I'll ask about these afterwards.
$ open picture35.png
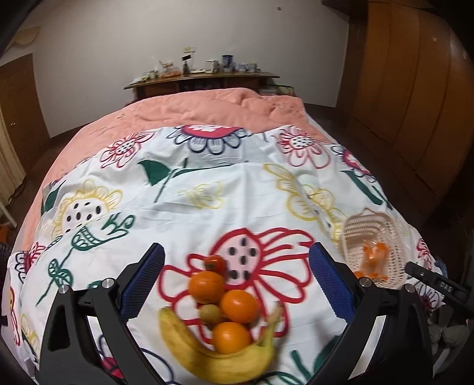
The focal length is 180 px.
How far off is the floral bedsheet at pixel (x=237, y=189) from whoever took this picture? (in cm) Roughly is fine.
30 centimetres.
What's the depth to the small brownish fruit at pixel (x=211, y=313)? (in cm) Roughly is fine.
15 centimetres.
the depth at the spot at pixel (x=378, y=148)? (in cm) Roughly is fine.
150 centimetres.
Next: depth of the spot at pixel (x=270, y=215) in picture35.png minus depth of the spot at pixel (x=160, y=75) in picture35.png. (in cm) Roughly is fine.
-174 centimetres.
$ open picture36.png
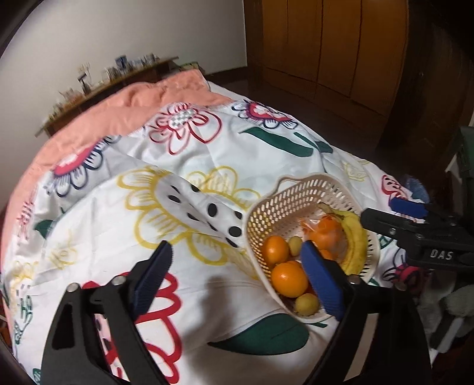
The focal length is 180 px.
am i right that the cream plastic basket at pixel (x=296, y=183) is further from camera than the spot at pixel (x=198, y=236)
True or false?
True.
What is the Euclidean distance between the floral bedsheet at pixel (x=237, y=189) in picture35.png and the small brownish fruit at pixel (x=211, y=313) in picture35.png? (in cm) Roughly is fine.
20 centimetres.
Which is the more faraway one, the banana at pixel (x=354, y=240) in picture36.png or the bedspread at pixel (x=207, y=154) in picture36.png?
The bedspread.
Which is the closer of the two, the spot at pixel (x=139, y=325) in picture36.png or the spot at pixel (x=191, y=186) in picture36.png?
The spot at pixel (x=139, y=325) in picture36.png.
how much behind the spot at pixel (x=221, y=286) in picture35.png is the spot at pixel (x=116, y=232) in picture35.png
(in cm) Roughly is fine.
5 centimetres.
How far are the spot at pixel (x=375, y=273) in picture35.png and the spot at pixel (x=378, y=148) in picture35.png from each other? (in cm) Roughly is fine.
192 centimetres.
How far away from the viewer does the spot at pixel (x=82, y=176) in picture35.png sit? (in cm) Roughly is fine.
42 centimetres.
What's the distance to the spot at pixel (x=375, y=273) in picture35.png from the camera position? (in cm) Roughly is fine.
26 centimetres.
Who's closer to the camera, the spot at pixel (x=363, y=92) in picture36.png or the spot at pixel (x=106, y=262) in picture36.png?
The spot at pixel (x=106, y=262) in picture36.png.
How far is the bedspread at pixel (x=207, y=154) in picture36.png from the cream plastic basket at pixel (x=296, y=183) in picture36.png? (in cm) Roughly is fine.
20 centimetres.
